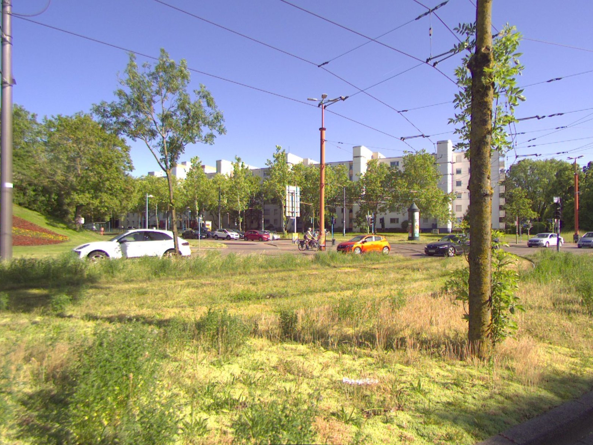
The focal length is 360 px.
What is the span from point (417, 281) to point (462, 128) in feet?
19.3

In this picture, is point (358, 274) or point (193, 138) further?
point (193, 138)

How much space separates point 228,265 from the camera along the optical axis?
11.6m

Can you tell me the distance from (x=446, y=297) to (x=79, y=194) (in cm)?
3493

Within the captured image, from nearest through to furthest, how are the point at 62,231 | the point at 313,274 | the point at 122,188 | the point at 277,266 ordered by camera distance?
1. the point at 313,274
2. the point at 277,266
3. the point at 62,231
4. the point at 122,188

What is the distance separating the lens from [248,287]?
7.92 meters

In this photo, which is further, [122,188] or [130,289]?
[122,188]

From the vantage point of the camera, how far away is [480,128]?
355cm

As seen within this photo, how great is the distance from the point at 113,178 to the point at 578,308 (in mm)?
37740

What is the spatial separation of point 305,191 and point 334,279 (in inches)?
2505

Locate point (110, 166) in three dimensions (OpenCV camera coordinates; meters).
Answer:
(-17.61, -5.10, 34.89)

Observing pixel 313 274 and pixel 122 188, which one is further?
pixel 122 188

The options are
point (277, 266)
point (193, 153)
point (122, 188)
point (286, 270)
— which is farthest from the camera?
point (193, 153)

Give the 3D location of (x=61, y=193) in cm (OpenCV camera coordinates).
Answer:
(-2603, -314, 4082)

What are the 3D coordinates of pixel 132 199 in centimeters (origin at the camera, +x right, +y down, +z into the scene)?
(-1788, -239, 4009)

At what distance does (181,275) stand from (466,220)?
26.1ft

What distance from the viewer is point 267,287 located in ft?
26.6

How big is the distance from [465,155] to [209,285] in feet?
20.3

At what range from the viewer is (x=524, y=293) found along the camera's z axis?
6.92m

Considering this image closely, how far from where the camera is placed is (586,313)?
223 inches

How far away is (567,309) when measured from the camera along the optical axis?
19.5 ft

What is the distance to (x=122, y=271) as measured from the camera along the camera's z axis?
9693mm

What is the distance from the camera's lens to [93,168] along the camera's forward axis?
3690cm
